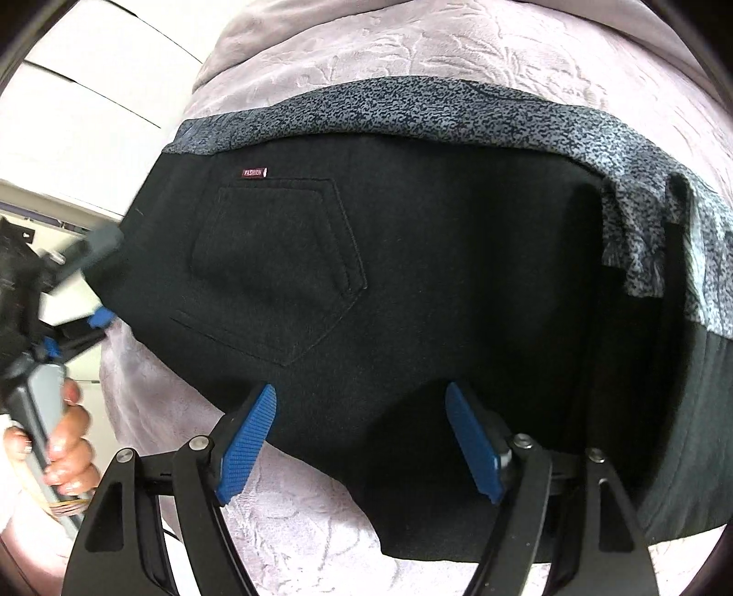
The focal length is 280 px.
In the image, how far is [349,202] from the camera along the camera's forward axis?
0.402 feet

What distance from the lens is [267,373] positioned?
127 mm

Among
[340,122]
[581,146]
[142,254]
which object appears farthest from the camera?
[142,254]

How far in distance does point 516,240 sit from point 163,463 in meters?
0.147

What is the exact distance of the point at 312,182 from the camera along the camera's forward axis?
0.427ft

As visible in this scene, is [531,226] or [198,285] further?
[198,285]

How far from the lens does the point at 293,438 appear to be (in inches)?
4.75

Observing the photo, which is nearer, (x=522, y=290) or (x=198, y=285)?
(x=522, y=290)

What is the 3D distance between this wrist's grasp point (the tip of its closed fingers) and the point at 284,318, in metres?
0.050

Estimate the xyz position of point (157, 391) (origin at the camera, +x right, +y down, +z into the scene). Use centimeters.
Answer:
(-16.3, 6.7, 17.0)

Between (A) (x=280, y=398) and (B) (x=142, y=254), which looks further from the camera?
(B) (x=142, y=254)

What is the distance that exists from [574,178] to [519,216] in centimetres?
3.5

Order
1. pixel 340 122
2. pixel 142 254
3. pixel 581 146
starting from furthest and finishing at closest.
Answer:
pixel 142 254, pixel 340 122, pixel 581 146

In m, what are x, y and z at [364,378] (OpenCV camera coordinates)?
(0.000, 0.030, 0.115)

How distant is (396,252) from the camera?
11.6 centimetres

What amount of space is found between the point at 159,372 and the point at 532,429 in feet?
0.782

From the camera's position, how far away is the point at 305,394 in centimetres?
12.1

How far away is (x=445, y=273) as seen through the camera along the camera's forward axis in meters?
0.110

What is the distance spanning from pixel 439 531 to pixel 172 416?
188 millimetres

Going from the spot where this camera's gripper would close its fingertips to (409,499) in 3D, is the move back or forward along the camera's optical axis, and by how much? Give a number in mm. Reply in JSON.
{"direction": "back", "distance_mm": 29}

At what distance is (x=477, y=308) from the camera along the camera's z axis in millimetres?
104

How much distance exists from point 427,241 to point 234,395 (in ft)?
0.392

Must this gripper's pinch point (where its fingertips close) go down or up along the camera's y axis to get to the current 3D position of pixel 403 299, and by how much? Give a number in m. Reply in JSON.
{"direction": "up", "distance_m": 0.040}

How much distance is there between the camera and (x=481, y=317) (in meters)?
0.103

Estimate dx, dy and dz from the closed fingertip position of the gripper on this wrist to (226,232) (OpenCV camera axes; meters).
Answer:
(-0.080, -0.079, 0.015)

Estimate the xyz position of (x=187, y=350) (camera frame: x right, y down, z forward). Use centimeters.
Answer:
(-10.5, 2.6, 14.2)

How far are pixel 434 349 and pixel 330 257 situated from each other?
0.059 m
